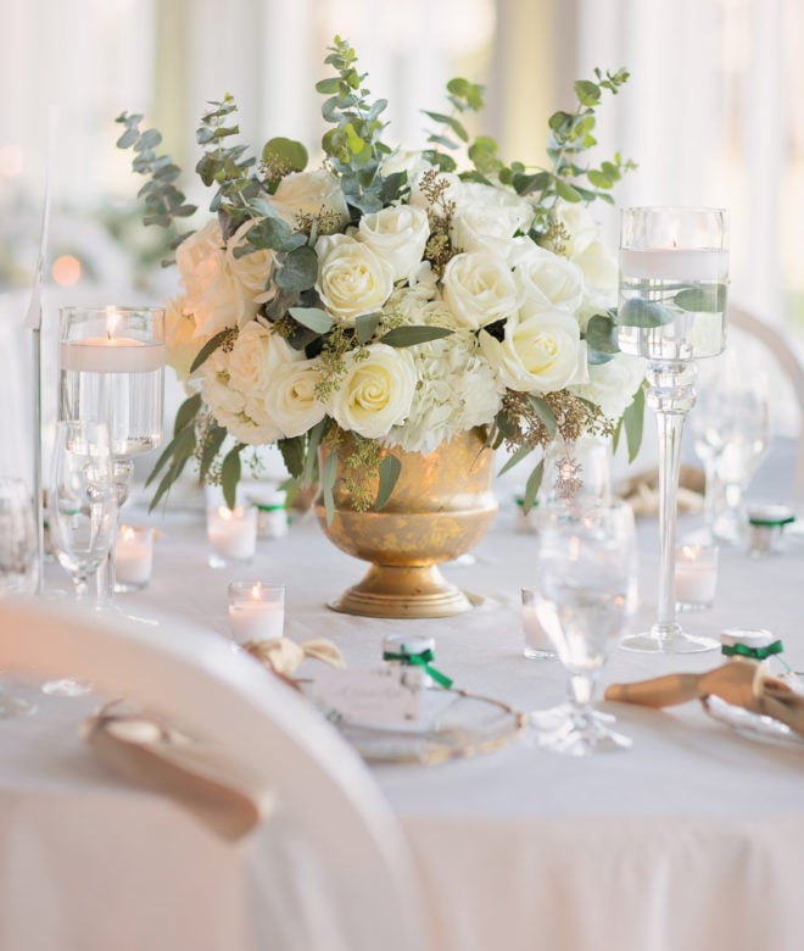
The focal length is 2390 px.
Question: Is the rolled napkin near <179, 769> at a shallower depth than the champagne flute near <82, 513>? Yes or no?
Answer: Yes

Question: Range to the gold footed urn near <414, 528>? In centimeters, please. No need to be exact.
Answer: 230 cm

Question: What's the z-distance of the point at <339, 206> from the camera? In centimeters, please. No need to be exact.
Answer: 221 cm

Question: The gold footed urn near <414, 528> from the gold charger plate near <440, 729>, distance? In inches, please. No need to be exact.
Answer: 19 in

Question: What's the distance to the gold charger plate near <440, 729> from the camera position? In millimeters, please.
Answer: 1855 mm

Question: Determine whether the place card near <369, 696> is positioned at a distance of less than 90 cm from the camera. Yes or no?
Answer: No

